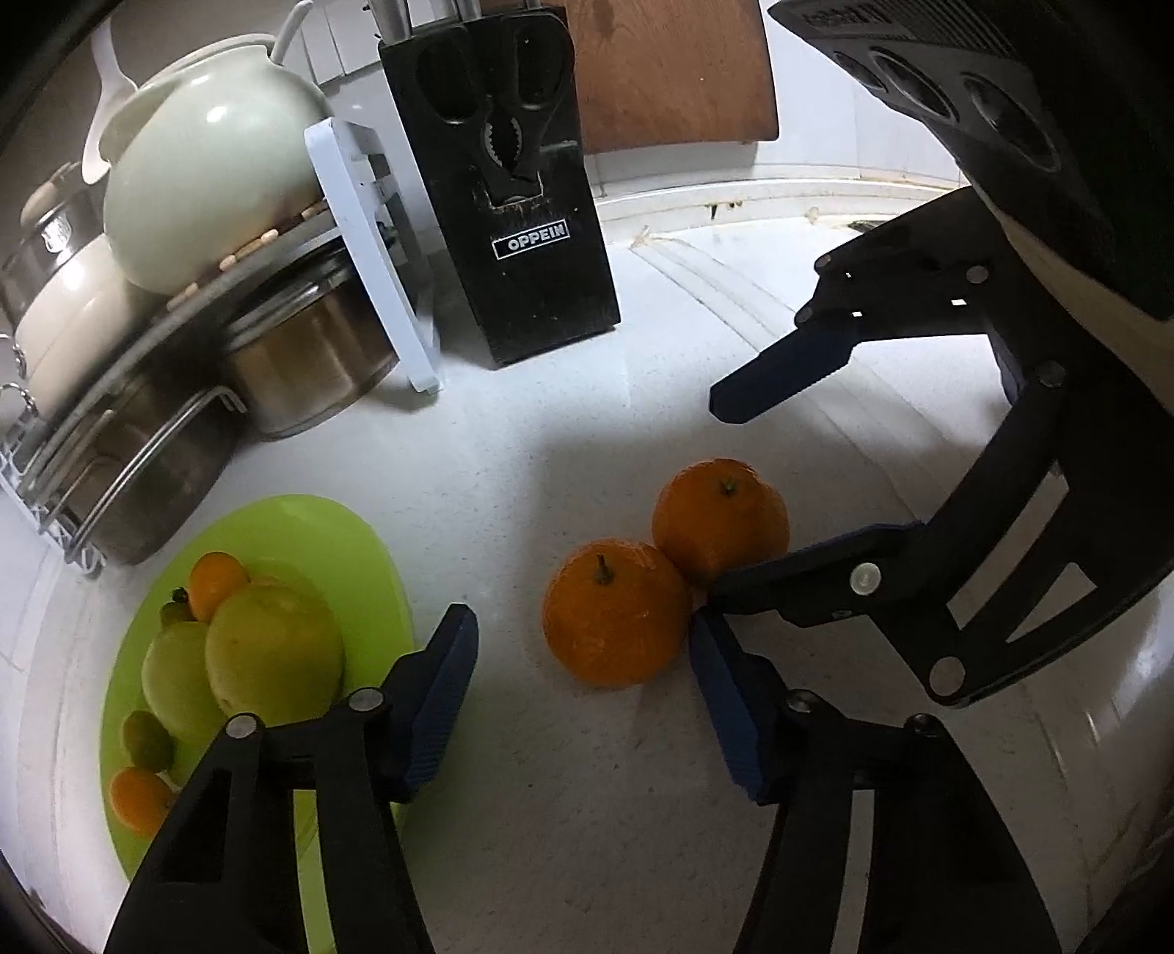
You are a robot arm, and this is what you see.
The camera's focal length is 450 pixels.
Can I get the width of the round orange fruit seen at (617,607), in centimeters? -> roughly 3.8 centimetres
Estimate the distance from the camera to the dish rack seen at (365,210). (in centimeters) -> Close to 15.4 centimetres.
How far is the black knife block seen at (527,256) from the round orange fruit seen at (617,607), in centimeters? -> Around 19.5 centimetres, point to point.
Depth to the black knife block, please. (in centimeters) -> Maybe 21.6 centimetres.
